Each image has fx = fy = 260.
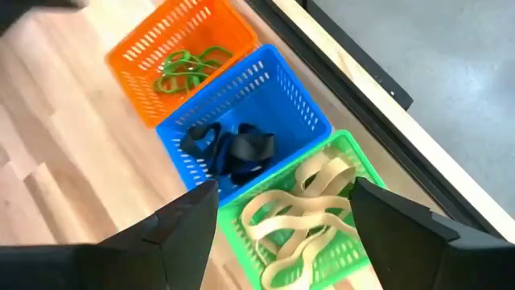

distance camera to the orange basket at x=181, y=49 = 0.35 m.
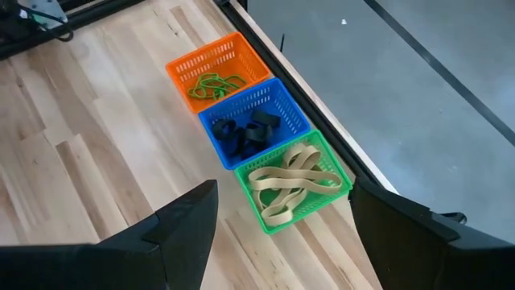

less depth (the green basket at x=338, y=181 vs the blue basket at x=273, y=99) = The green basket.
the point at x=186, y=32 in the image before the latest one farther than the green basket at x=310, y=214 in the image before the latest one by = 0.07 m.
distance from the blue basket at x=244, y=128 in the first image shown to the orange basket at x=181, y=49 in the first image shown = 0.14 m.
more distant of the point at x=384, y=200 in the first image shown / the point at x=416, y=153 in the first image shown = The point at x=416, y=153 in the first image shown.
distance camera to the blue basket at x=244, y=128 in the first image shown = 0.31 m.
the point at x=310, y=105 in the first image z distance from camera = 0.25 m.
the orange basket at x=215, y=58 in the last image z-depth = 0.50 m.
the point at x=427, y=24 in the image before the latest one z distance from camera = 1.11 m.
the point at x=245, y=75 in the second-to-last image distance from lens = 0.29 m.
